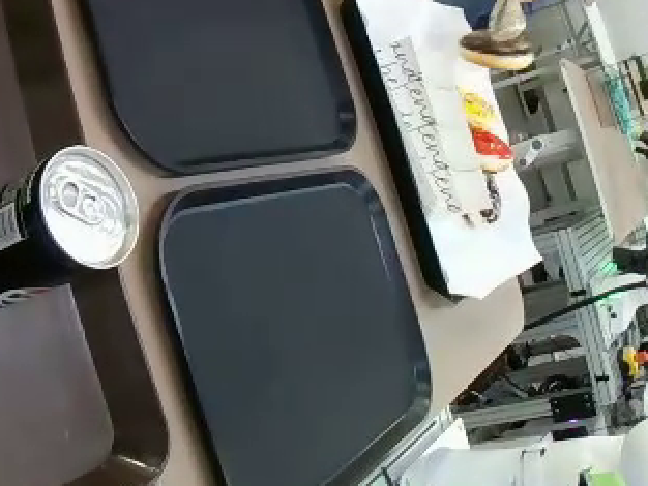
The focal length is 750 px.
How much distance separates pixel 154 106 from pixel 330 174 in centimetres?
22.4

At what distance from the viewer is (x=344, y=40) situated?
811mm

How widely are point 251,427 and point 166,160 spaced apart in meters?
0.199

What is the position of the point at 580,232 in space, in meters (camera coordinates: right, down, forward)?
(0.904, -0.039, 2.546)

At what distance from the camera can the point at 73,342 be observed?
0.410m

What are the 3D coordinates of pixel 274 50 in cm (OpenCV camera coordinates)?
(-4.5, -17.7, 67.3)

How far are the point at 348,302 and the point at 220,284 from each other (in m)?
0.173

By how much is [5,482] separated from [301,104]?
1.472 feet

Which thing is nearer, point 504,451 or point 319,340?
point 319,340

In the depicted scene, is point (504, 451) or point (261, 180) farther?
point (504, 451)

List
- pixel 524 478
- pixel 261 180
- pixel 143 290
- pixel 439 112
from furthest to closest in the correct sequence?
1. pixel 524 478
2. pixel 439 112
3. pixel 261 180
4. pixel 143 290

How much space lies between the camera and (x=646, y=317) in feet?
9.478

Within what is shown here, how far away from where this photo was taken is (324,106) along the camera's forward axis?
2.382 ft

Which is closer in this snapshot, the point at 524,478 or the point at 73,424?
the point at 73,424

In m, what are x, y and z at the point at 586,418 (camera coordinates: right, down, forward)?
(0.977, 0.649, 2.622)

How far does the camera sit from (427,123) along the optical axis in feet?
2.698

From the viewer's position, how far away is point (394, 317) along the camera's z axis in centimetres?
74.0

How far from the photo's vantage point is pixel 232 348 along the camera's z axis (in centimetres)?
52.9

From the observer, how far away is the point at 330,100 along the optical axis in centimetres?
74.0

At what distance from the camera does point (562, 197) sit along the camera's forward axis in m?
2.562

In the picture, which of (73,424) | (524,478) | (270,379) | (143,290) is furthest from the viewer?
(524,478)

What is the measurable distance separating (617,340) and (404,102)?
2117 millimetres

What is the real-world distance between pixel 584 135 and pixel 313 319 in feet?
6.752
